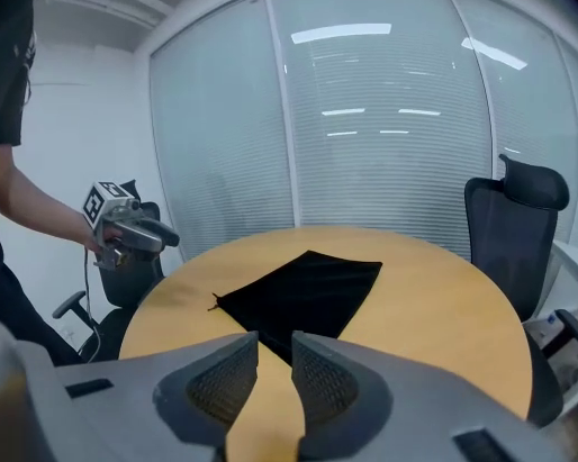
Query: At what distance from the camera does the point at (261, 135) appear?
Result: 87.8 cm
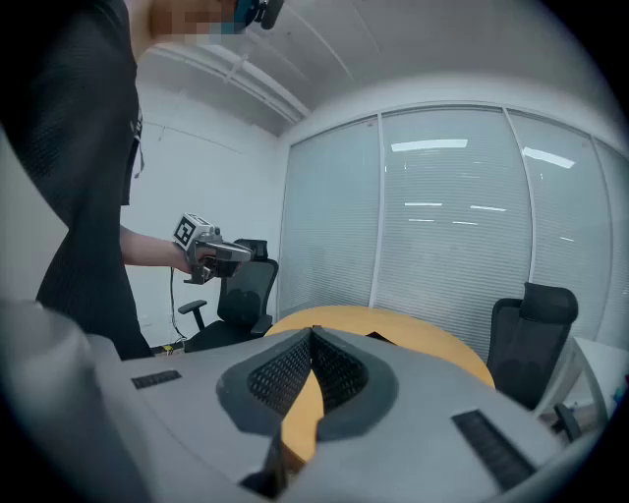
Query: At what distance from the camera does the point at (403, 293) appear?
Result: 92.9 cm
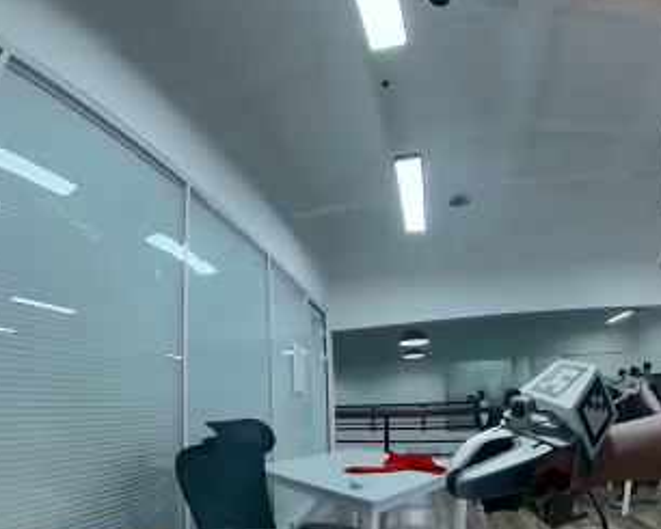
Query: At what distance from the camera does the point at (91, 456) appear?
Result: 75.4 cm
